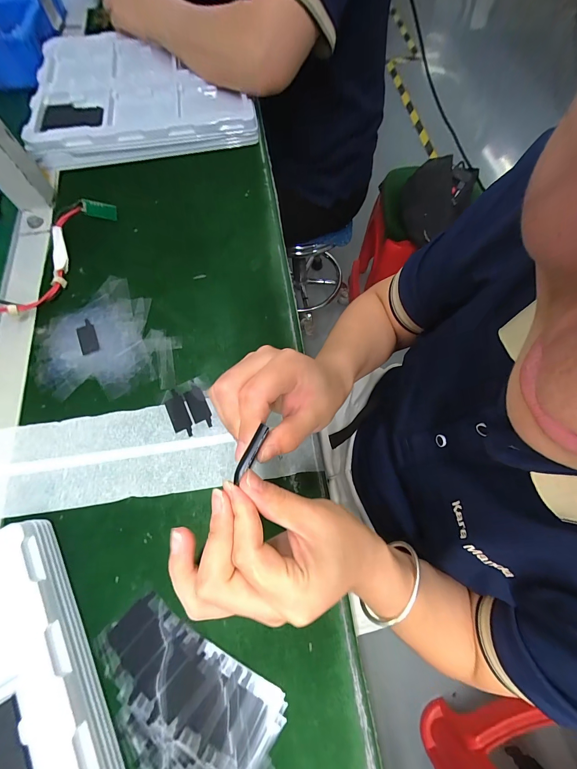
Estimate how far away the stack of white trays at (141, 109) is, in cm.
46.5
